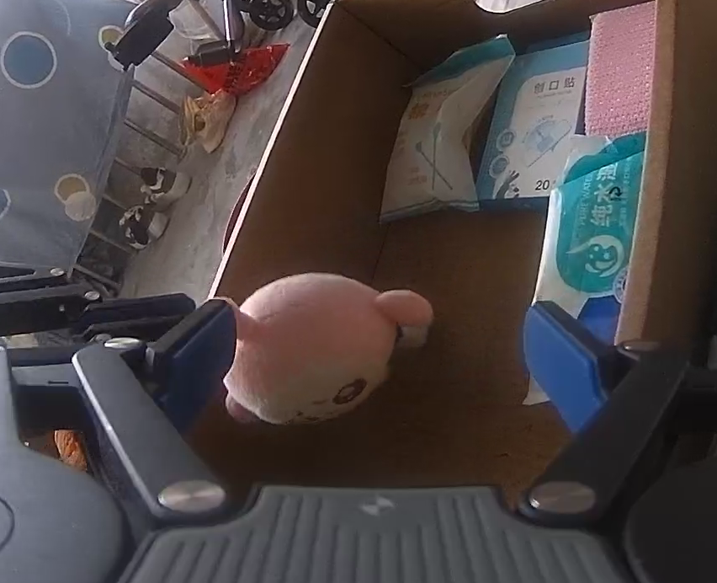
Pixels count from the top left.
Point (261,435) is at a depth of 43.4 cm.
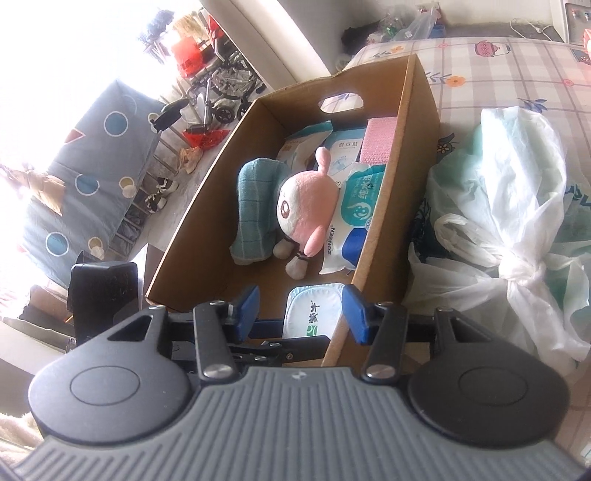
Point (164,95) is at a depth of 257.1 cm.
